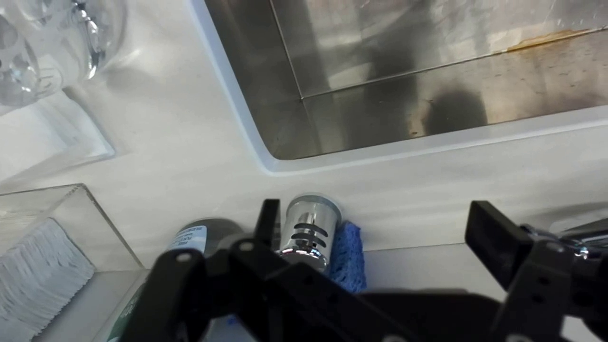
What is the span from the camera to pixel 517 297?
8.5cm

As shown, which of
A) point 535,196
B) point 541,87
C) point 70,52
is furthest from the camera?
point 541,87

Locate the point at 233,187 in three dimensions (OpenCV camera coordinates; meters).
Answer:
(-0.060, 0.012, 0.285)

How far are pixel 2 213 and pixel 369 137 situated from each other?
0.376 m

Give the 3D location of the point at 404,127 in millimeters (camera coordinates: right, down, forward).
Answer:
(78, -36, 276)

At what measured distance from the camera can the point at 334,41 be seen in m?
0.372

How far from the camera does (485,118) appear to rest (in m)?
0.250

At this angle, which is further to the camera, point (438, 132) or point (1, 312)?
point (1, 312)

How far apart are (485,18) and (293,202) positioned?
0.259 m

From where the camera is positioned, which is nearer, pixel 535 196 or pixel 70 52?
pixel 70 52

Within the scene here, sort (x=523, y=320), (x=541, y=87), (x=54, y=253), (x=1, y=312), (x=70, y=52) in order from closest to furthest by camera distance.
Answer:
(x=523, y=320) → (x=70, y=52) → (x=541, y=87) → (x=1, y=312) → (x=54, y=253)

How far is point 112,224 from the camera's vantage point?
339 millimetres

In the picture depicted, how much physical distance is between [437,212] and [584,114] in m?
0.110

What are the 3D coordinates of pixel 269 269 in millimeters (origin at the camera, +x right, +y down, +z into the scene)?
(-11, 28, 99)

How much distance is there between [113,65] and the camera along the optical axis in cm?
24.2

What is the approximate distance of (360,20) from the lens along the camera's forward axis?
35.7cm

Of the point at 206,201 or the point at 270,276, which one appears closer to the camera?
the point at 270,276

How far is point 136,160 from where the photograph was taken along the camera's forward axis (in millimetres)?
287

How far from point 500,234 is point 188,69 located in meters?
0.206

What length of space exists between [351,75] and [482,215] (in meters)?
0.276

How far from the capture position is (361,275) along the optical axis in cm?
24.6

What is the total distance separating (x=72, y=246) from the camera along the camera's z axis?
14.37 inches

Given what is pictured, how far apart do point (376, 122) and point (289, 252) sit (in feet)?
0.449
